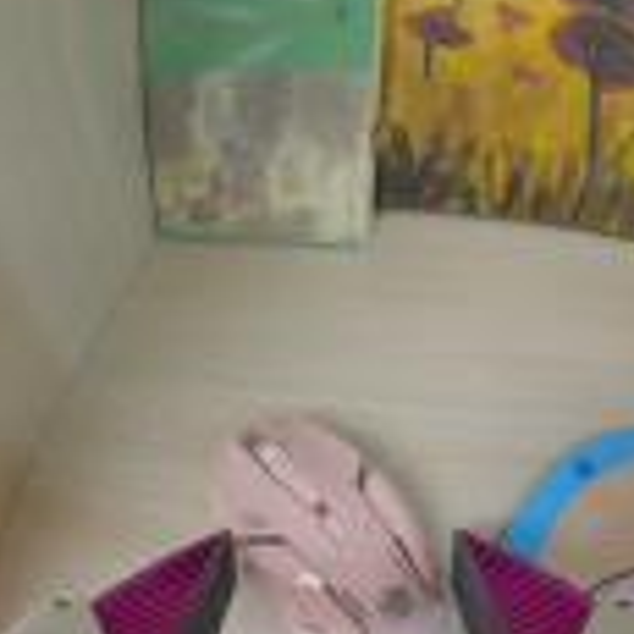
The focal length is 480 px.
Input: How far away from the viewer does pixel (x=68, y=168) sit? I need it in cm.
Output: 25.0
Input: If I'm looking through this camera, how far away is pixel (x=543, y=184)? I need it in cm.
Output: 33.8
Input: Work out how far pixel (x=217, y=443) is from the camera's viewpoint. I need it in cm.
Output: 23.7
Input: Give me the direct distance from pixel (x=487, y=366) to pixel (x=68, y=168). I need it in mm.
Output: 273
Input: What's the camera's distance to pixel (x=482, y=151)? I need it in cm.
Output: 33.6
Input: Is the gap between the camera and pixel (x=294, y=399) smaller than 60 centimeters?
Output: yes
